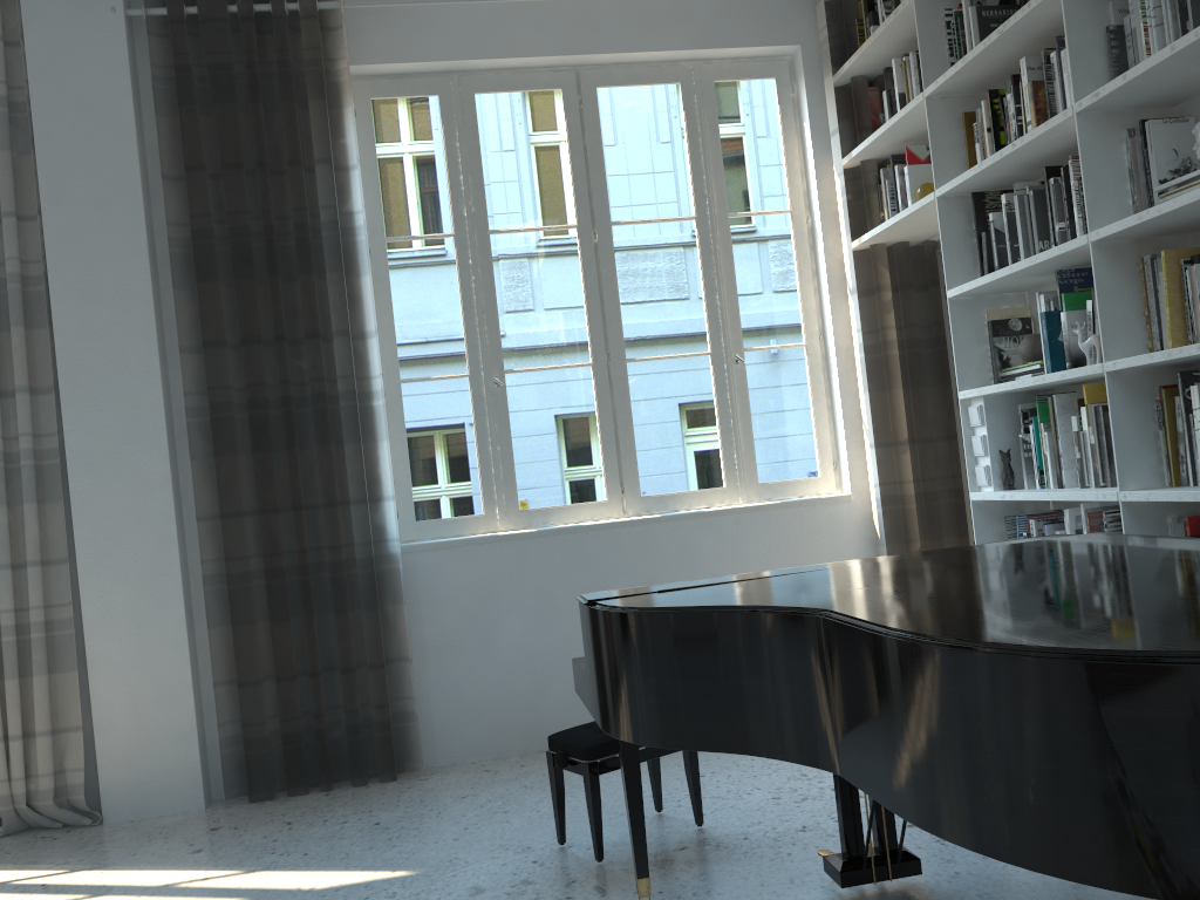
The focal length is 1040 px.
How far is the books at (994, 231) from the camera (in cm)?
372.3
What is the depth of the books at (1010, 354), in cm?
376.0
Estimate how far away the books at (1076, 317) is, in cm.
335.1
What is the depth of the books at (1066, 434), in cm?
338.1
